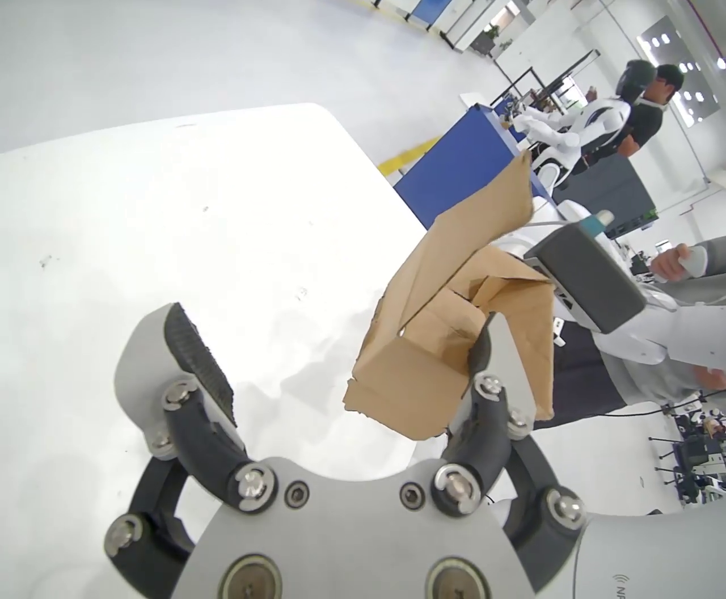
(1) Next, the distance between point (551, 177) and point (610, 272).
A) 2.32 m
B) 9.78 m
C) 4.76 m
Solution: A
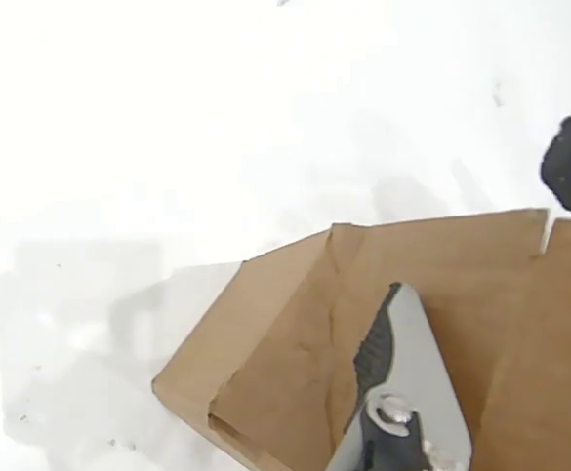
(2) Next, the distance between point (127, 143) and point (151, 221).
A) 0.15 m
B) 0.06 m
C) 0.04 m
D) 0.10 m
Solution: C
